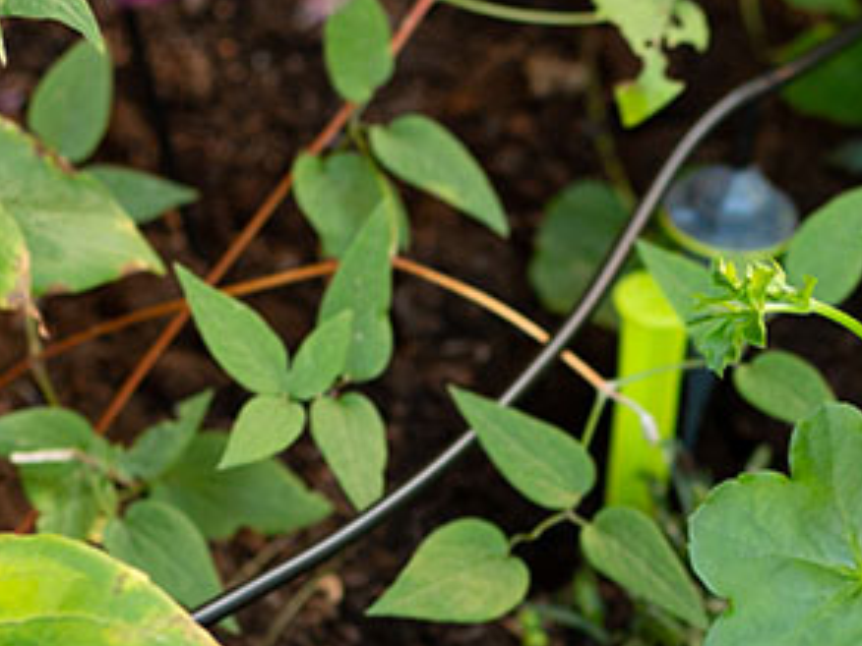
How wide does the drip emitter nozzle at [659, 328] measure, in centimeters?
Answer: 3.6
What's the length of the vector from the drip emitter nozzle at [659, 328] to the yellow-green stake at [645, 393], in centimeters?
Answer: 2.6
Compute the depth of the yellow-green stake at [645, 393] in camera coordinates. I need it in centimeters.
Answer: 106.0
